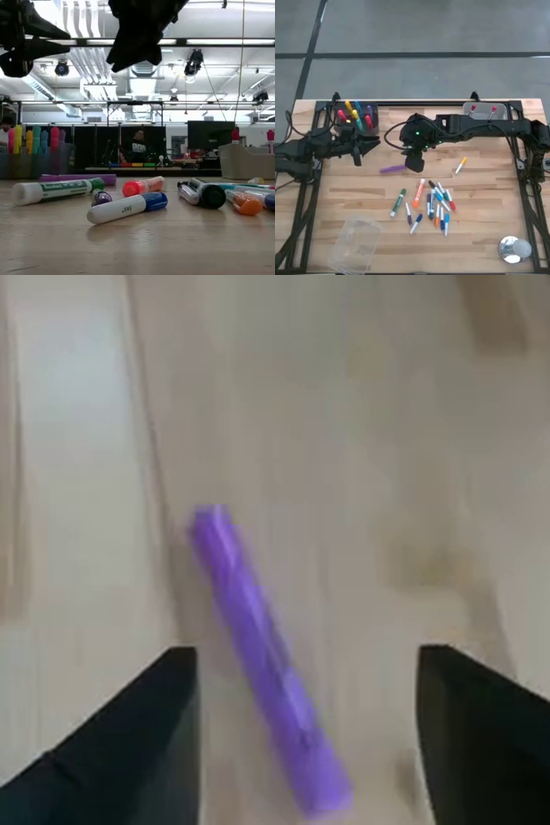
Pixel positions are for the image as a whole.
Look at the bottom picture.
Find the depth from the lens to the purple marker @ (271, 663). 30.8 centimeters
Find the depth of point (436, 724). 10.1 centimeters
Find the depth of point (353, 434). 34.4 centimeters
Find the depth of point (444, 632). 31.5 centimeters
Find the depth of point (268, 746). 30.2 centimeters
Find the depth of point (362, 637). 31.5 centimeters
